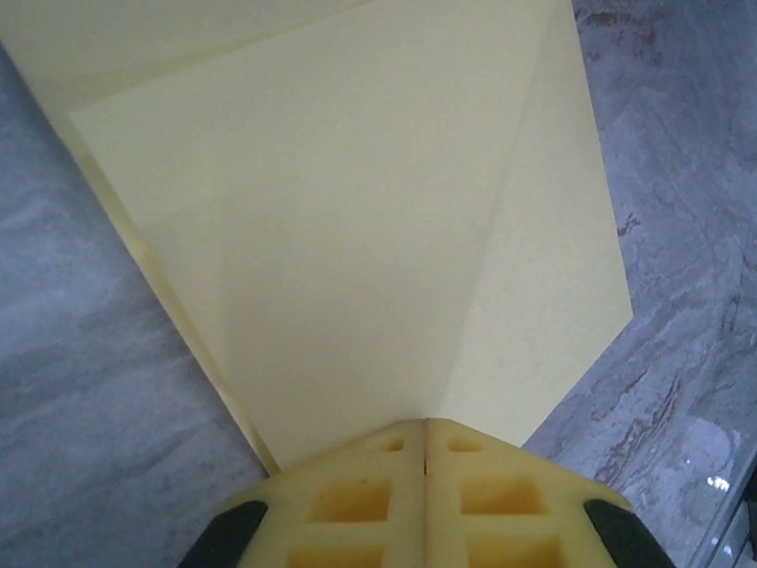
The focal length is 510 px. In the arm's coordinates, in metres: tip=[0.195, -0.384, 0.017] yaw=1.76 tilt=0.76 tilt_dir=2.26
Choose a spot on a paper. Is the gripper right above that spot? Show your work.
Paper: at (357, 204)
Going straight down, the gripper lands at: (414, 444)
Error right in the image ≈ -0.013 m
Error up in the image ≈ 0.044 m
Image right, in the arm's axes = (cos(yaw), sin(yaw)) = (cos(1.76), sin(1.76)) = (-0.188, 0.982)
Image up, in the arm's axes = (-sin(yaw), cos(yaw)) = (-0.982, -0.188)
Move = error right × image right + error up × image up = -0.013 × (-0.188, 0.982) + 0.044 × (-0.982, -0.188) = (-0.041, -0.021) m
Target = tip + move = (0.195, -0.384) + (-0.041, -0.021) = (0.154, -0.405) m
Length of the move = √((-0.041)² + (-0.021)²) = 0.046 m
Lined up (within 0.02 m)? 0.046 ≥ 0.02, so no
